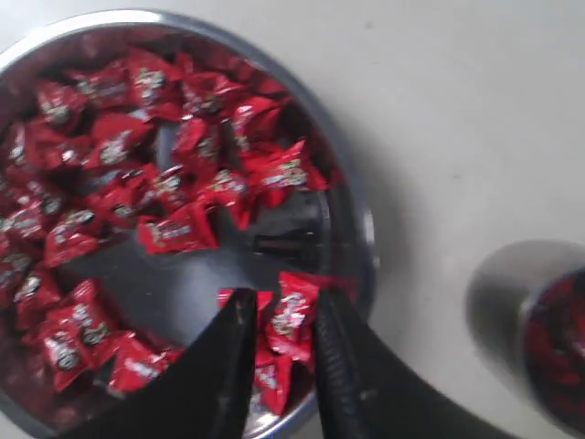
Left/right offset of the red candy near (106, 87) with respect to the end effector? Use inches. Return JSON. Use signs: + is right.
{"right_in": -3.8}
Moving forward 3.1 in along where it's aimed, does the hand stay short of the red candy near (106, 87)? Return JSON.
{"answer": true}
Compute the up-down displacement of the red candy near (106, 87) from the gripper's pointing axis in the end effector's frame. Use inches. Return JSON. Use signs: + is up.
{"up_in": 1.7}
